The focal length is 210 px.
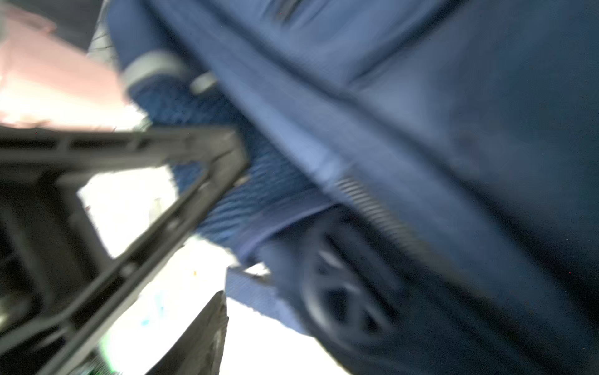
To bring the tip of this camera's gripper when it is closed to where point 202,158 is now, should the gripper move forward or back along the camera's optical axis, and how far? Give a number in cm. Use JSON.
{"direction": "back", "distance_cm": 2.4}

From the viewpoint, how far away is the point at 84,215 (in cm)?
7.4

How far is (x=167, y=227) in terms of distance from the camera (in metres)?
0.065

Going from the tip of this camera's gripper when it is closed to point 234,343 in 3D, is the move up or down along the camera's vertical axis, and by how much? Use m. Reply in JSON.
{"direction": "down", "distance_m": 0.077}

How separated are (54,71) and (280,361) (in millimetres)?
322

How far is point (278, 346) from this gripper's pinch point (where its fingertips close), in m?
0.098

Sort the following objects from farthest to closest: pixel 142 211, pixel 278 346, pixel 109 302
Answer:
pixel 142 211, pixel 278 346, pixel 109 302

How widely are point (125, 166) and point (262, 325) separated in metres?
0.157

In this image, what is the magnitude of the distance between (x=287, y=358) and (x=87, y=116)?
31.1 centimetres

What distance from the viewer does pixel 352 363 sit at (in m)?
0.060

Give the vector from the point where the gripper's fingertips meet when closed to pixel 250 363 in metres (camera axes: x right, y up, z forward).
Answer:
(-0.030, -0.087, 0.077)

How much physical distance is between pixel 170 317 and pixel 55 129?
0.697ft

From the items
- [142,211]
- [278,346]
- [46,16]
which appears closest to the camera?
[278,346]

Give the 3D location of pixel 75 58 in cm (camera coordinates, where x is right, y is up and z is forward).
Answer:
(-23.0, 12.5, 22.7)

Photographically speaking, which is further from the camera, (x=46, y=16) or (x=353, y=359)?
(x=46, y=16)

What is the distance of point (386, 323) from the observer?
60 mm

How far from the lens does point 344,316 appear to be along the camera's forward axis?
0.207ft

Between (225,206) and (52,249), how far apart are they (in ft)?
0.162

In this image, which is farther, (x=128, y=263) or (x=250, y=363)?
(x=250, y=363)

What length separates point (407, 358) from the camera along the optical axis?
5.7 cm

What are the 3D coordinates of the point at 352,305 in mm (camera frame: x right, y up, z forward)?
(19, -35, 63)

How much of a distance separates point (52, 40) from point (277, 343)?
339 mm

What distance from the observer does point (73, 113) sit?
22.7 cm

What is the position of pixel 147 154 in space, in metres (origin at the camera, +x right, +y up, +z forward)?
(-0.044, 0.008, 0.065)

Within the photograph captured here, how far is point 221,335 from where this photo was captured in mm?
84

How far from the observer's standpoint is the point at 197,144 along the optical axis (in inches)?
2.73

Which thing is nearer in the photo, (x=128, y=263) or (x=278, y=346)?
(x=128, y=263)
